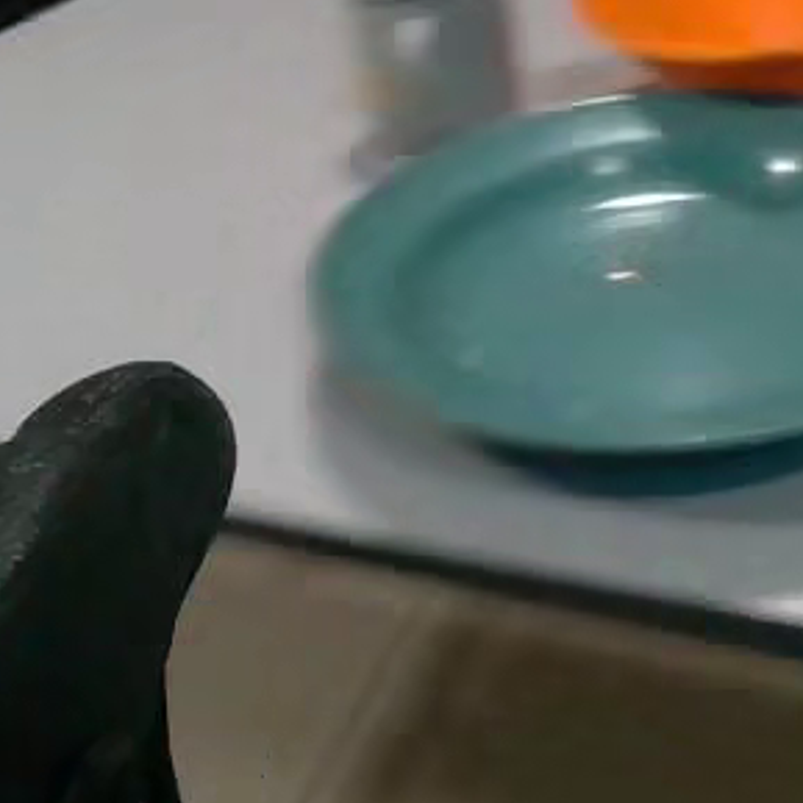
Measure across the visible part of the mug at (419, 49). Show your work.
True span ≈ 6.7 cm
Opposite edges: (359, 60), (507, 35)
Apparent span = √((507 - 359)² + (60 - 35)²) = 150 px
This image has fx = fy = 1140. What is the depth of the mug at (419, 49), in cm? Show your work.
Distance = focal length · true span / apparent span = 1140 · 6.7 / 150 = 50.9 cm
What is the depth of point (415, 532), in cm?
31.4
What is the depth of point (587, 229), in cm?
43.0
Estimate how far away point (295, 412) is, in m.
0.368
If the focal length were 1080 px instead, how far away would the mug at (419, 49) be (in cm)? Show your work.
Distance = focal length · true span / apparent span = 1080 · 6.7 / 150 = 48.2 cm
